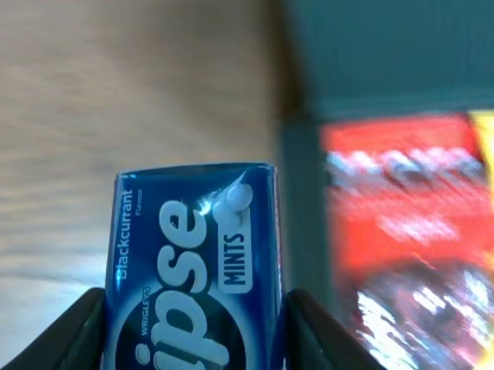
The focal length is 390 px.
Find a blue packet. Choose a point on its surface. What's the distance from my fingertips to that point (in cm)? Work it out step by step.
Where the fingertips would meet: pixel (188, 308), depth ~ 9.5 cm
Blue packet: pixel (193, 288), depth ~ 7.6 cm
Ahead = object depth - fingertip depth = 7.6 - 9.5 = -1.9 cm
Right of the fingertips ~ 0.1 cm
Down from the fingertips ~ -1.1 cm
Distance = sqrt(ahead**2 + right**2 + down**2) = sqrt((-1.9)**2 + 0.1**2 + (-1.1)**2) = 2.2 cm
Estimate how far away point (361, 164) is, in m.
0.20
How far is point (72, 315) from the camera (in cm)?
7.7
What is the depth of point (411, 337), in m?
0.19
